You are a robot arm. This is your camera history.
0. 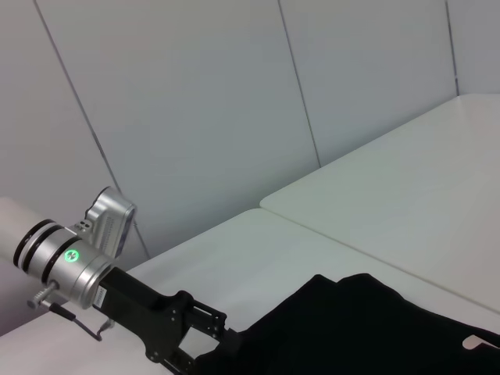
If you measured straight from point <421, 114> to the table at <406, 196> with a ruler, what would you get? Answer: ~0.402 m.
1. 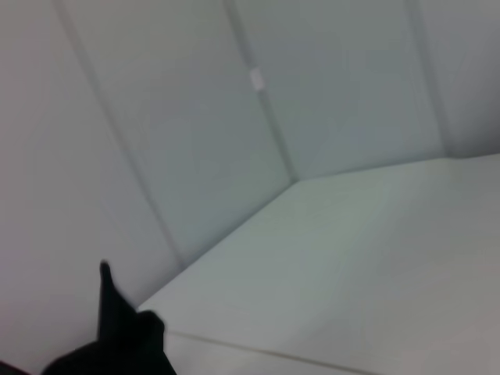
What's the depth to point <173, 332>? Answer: ~0.764 m.
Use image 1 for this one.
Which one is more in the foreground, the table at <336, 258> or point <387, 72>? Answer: The table at <336, 258>.
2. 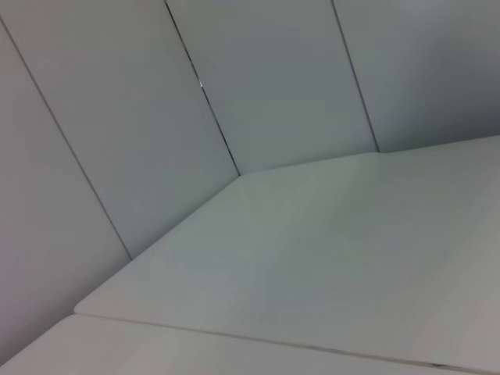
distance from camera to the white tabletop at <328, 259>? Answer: ~0.701 m.
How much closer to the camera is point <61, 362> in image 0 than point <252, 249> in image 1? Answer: 0.321 m.
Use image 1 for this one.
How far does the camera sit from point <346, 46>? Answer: ~0.966 m.
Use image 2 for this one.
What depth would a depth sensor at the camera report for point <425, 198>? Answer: ~0.752 m.
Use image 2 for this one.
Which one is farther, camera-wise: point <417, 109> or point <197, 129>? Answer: Point <197, 129>.
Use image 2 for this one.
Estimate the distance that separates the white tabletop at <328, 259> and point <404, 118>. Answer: ~0.403 m.
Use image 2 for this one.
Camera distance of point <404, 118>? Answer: ~0.957 m.
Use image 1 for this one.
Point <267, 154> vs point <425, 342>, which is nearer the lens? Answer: Point <425, 342>.
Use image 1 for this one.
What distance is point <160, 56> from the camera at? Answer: ~0.996 m.
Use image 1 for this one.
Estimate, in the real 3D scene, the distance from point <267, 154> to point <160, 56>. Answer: ~0.353 m.
